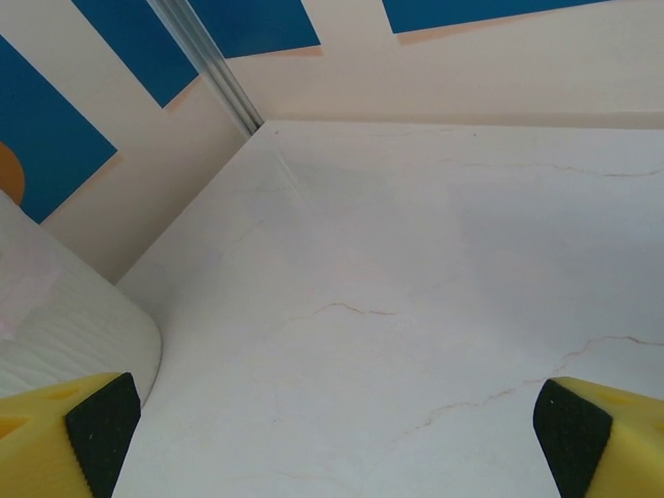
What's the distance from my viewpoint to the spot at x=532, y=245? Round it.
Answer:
Around 37 centimeters
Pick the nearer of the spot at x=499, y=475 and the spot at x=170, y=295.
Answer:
The spot at x=499, y=475
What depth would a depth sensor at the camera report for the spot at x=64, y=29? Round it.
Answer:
Around 58 centimeters
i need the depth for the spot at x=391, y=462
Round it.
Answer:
Around 31 centimeters
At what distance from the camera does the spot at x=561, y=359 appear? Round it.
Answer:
Around 30 centimeters
